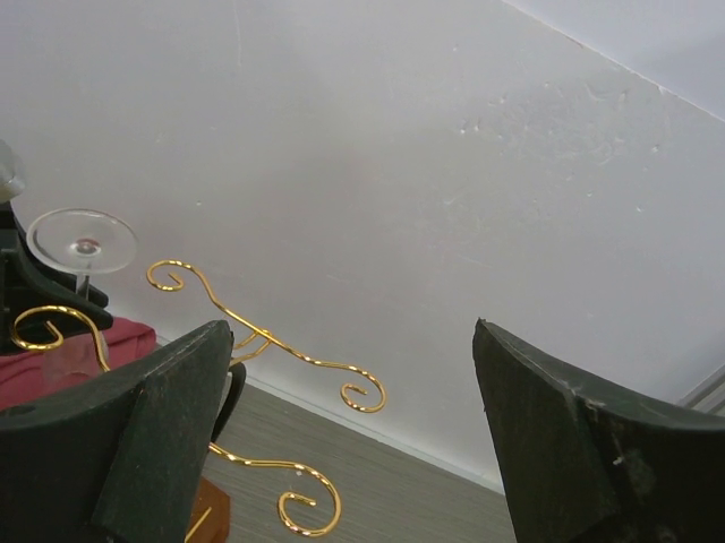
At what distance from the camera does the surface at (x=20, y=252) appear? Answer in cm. 28.2 cm
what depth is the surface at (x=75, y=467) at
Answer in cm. 6.8 cm
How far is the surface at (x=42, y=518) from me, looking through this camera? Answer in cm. 6.5 cm
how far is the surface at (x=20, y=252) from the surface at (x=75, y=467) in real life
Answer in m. 0.278 m
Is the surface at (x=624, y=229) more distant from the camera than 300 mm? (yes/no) yes
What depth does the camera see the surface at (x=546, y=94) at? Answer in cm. 45.2 cm
